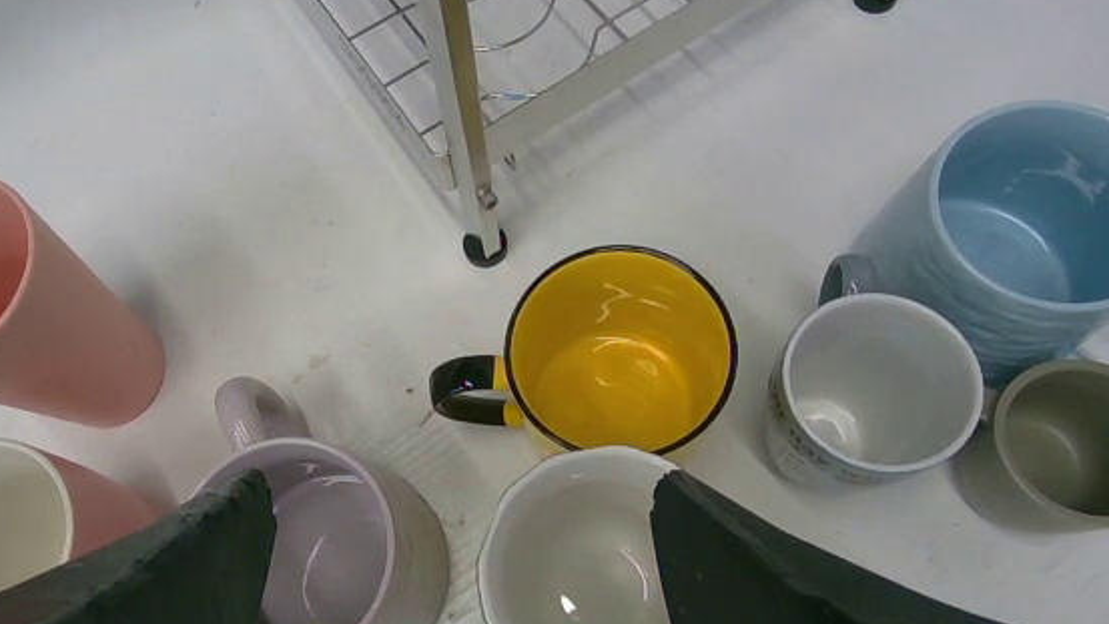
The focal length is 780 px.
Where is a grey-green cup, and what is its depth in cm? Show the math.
Pixel: (1057, 468)
Endpoints: (1032, 368), (1032, 530)
Span in the image = 530 - 368 = 162 px
Physical span ≈ 6.6 cm
Distance from the camera = focal length · physical span / span in the image = 780 · 6.6 / 162 = 31.8 cm
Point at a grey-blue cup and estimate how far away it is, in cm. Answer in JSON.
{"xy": [995, 237], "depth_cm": 37.0}
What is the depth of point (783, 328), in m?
0.381
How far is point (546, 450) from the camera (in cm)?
31.9
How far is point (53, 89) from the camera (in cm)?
49.1
